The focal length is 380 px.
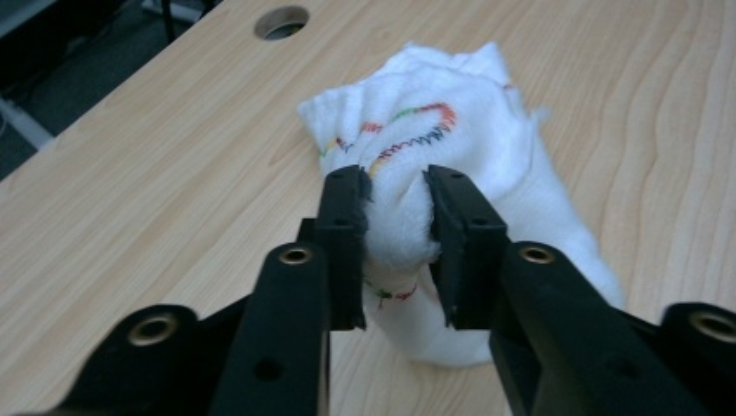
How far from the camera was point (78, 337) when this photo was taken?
19.6 cm

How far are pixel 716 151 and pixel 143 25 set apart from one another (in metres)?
2.053

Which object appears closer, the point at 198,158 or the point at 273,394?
the point at 273,394

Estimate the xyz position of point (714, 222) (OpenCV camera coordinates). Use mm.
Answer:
(158, 7, 171)

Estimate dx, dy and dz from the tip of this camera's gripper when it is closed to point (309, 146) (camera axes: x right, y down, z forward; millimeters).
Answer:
(-47, -41, 128)

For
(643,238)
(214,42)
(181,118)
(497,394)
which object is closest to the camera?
(497,394)

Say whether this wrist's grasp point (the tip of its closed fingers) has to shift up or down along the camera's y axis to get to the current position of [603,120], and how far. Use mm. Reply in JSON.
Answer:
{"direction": "up", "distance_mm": 52}

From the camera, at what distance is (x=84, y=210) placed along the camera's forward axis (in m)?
0.244

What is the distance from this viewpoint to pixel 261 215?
0.217m

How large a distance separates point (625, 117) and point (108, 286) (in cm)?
30.5

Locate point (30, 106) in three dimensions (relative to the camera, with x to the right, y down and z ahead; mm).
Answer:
(-1340, -405, 1483)

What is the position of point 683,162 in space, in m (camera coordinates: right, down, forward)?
(0.160, -0.024, 0.189)

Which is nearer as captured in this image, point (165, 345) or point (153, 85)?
point (165, 345)

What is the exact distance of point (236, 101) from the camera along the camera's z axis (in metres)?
0.276

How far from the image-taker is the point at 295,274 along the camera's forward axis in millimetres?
70

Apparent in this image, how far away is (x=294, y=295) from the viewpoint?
6.5 centimetres

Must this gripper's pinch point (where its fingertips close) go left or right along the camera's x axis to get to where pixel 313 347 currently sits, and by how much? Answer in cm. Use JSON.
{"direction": "left", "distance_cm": 1.8}

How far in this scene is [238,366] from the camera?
0.051 metres

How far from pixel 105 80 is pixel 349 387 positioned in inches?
70.60

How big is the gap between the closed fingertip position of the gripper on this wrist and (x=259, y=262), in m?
0.115

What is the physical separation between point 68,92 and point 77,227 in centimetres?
168.4

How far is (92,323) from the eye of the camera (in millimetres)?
199

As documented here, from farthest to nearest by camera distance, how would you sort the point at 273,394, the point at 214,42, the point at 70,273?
the point at 214,42
the point at 70,273
the point at 273,394

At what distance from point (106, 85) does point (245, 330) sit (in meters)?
1.809

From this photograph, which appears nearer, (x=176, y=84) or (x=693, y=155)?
(x=693, y=155)

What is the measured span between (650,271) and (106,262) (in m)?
0.282

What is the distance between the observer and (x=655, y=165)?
7.52 inches
